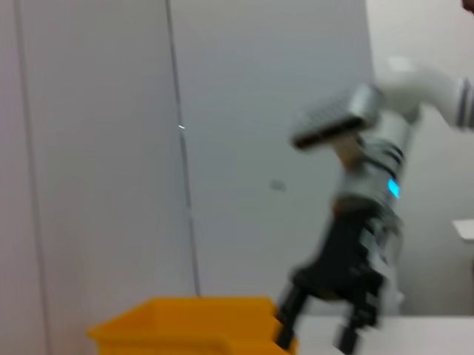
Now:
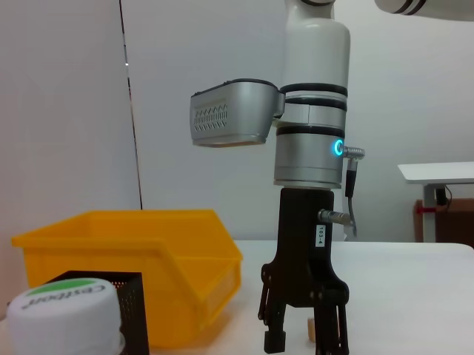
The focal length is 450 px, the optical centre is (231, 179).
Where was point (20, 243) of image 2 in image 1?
[95, 336]
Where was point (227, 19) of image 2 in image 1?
[271, 107]
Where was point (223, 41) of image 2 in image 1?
[268, 126]
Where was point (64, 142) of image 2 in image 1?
[128, 229]
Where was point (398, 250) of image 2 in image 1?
[456, 328]
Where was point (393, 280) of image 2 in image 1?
out of view
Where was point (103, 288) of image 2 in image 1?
out of view
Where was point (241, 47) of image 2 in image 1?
[285, 131]
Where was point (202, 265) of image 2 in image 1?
[260, 352]
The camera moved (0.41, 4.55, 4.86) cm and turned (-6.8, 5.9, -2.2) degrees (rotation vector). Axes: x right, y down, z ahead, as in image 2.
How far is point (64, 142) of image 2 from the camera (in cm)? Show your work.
Same point in image 1: (128, 229)
Lens distortion: small
Corrected for the turn = (128, 229) rotated by (6.8, -5.9, 2.2) degrees = (78, 171)
Shift in y = 171 - 142 = 29 px
Pixels from centre = 171 - 179 = -8 px
Depth = (focal length × move down - pixels from centre × move ahead) / shift = (450 × 4.55 - (-8) × 4.86) / 29 = (2047.5 - (-38.88)) / 29 = 2086.38 / 29 = 71.9 cm
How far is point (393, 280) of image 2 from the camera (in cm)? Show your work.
Same point in image 1: out of view, so can't triangulate
Depth ≈ 61.0 cm
